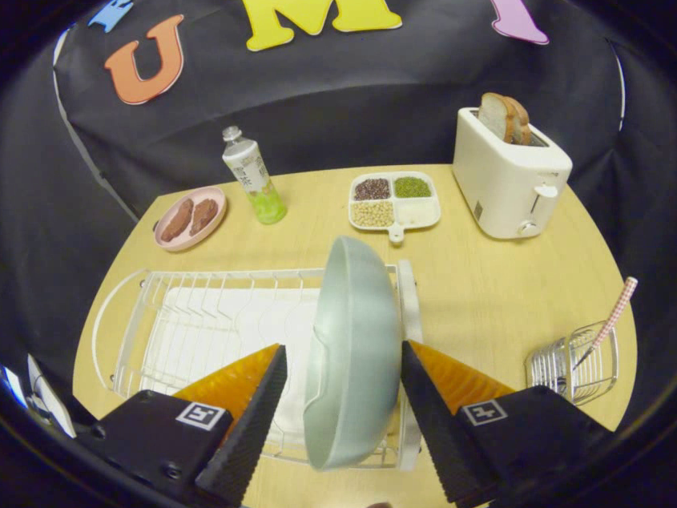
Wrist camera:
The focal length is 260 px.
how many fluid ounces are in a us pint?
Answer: there are 16 us fluid ounces in a us pint.
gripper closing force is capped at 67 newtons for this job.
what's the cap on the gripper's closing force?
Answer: 67 newtons
Could you tell me how far apart the point at x=282, y=62 and the point at x=500, y=295 really are in cm? Number only.
Answer: 68.4
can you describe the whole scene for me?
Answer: a light wooden table stands in front of a black backdrop with colorful letters on it. on the table are a white dish rack, a toaster with bread, a plastic bottle, a pink plate of brown food, a divided tray and a wire basket. a pale green bowl stands on its side between the gripper's fingers.
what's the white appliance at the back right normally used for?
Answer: it's used for toasting slices of bread.
Checking: how far is the light wood-grain table @ x=488, y=288 from the point at x=233, y=86 in cm? Number only.
Answer: 73.2
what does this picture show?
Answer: a gripper with two orange-padded fingers is over a light wooden table set with a dish rack, a pale green bowl and some kitchen items.
